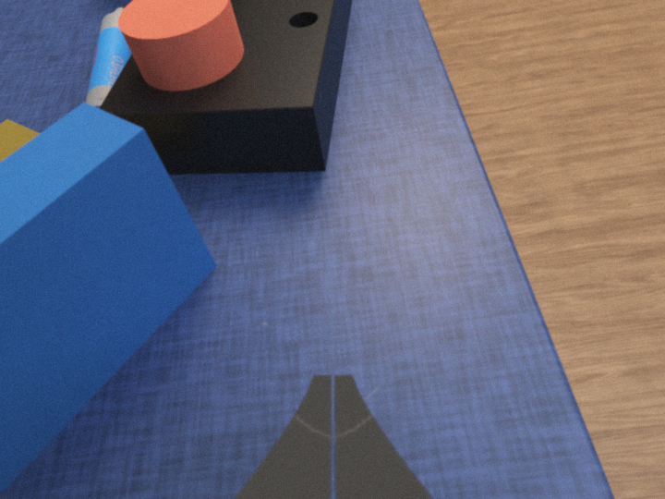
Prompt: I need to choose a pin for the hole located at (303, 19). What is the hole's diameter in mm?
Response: 14 mm

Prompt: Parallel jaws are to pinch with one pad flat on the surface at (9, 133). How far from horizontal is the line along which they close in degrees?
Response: 90°

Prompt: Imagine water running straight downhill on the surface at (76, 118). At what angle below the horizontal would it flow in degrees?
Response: 0°

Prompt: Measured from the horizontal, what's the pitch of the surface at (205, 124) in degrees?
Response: 90°

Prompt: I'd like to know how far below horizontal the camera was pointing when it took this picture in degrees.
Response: 52°

